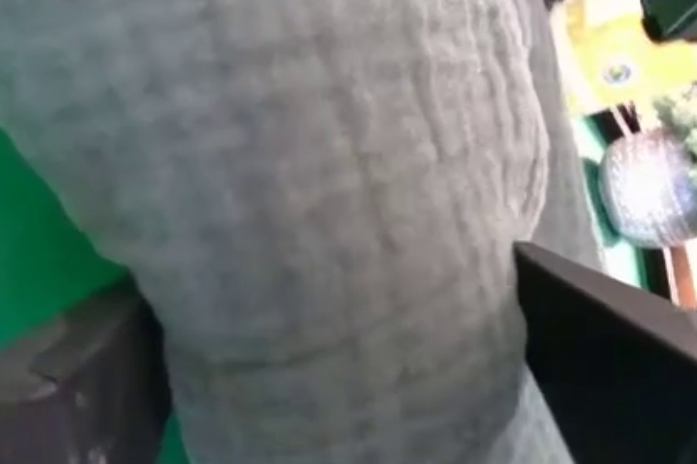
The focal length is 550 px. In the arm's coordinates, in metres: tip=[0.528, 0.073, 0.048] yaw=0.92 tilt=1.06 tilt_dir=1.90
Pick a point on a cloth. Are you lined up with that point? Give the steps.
Cloth: at (253, 52)
Spot straight below the gripper: (341, 274)
Error right in the image ≈ -0.046 m
Error up in the image ≈ 0.014 m
Image right, in the arm's axes = (cos(yaw), sin(yaw)) = (cos(0.92), sin(0.92)) = (0.606, 0.796)
Image up, in the arm's axes = (-sin(yaw), cos(yaw)) = (-0.796, 0.606)
Move = error right * image right + error up * image up = -0.046 * (0.606, 0.796) + 0.014 * (-0.796, 0.606) = (-0.039, -0.028) m
Goal = tip + move = (0.528, 0.073) + (-0.039, -0.028) = (0.489, 0.045) m
Distance to move = sqrt((-0.039)^2 + (-0.028)^2) = 0.048 m
Lined up (within 0.02 m)? 0.048 >= 0.02, so no
